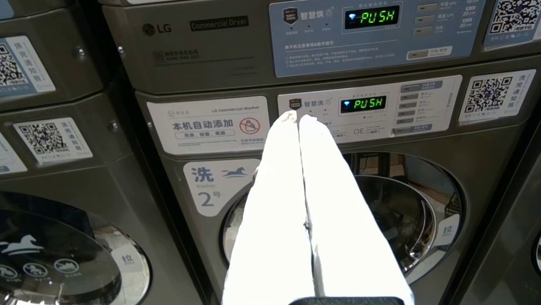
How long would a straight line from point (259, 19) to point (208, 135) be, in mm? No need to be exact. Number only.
207

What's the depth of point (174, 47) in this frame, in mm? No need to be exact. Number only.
464

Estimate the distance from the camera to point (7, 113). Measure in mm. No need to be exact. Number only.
527

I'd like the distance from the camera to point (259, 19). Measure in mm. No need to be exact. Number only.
440

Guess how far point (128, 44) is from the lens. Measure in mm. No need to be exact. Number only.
470

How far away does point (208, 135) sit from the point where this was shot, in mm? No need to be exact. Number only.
563

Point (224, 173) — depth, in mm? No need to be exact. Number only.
618

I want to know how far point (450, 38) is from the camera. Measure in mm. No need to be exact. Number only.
471

